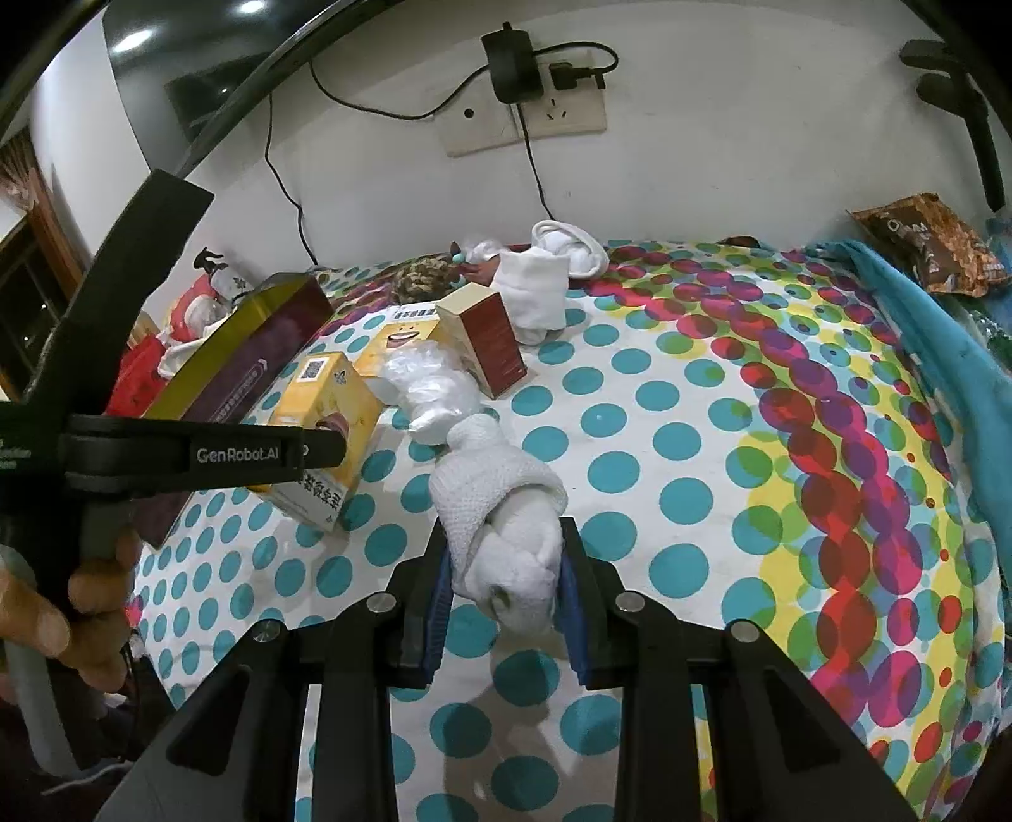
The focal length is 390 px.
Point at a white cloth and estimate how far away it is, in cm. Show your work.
Position in the image: (500, 503)
Edges: (439, 515), (561, 531)
Size in the image = √((561 − 439)² + (531 − 515)²) = 123 px
Physical size ≈ 3.4 cm
Depth = focal length × physical size / size in the image = 390 × 3.4 / 123 = 10.8 cm
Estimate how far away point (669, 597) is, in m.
0.131
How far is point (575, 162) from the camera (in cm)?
30.1
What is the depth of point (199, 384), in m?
0.380
